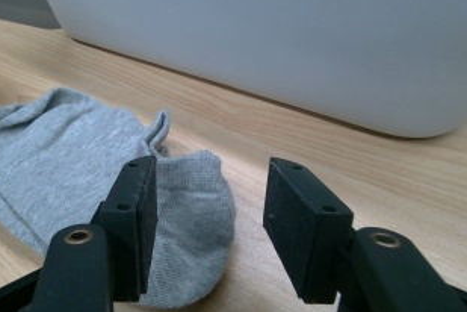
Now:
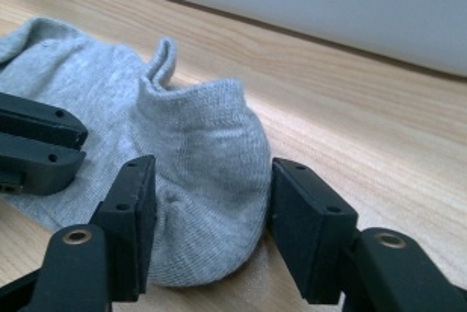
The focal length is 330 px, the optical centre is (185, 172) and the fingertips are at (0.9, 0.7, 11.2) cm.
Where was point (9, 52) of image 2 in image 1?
[32, 113]
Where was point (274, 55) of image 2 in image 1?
[242, 115]
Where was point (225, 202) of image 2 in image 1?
[195, 250]
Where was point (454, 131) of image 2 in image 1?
[384, 180]
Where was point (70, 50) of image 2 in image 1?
[80, 111]
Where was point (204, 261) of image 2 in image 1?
[169, 289]
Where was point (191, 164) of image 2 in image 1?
[171, 216]
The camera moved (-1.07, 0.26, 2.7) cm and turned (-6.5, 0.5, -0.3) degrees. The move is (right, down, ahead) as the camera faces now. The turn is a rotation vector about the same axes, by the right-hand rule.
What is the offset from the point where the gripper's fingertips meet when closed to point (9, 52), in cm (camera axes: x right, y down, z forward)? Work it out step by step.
In image 1: (32, 113)
Lens distortion: small, but the point shifts too little to triangulate reliably
Depth ≈ 16.4 cm
Right of the camera = (x - centre x) · depth / focal length = (9 - 185) · 16.4 / 330 = -8.7 cm
Down from the camera = (y - centre y) · depth / focal length = (52 - 172) · 16.4 / 330 = -6.0 cm
From the fingertips = (right, down, depth) - fingertips = (-8.7, -6.0, 16.4) - (0.9, 0.7, 11.2) = (-9.6, -6.7, 5.2) cm
Between the fingers? no
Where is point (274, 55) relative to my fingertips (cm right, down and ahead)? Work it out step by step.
In image 1: (242, 115)
Lens distortion: small
With the camera's turn undone = (242, 115) rotated by (6.5, -0.5, 0.3) degrees = (241, 76)
Shift in x = 241 - 274 = -33 px
Pixels from centre = 241 - 185 = 56 px
Depth = (focal length · move right - pixels from centre · move ahead) / shift = (330 · (-1.07) - 56 · 2.7) / (-33) = (-353.1 - 151.2) / (-33) = -504.3 / (-33) = 15.3 cm
Right of the camera = (x - centre x) · depth / focal length = (274 - 185) · 15.3 / 330 = 4.1 cm
Down from the camera = (y - centre y) · depth / focal length = (55 - 172) · 15.3 / 330 = -5.4 cm
From the fingertips = (right, down, depth) - fingertips = (4.1, -5.4, 15.3) - (0.9, 0.7, 11.2) = (3.2, -6.1, 4.1) cm
Between the fingers? no
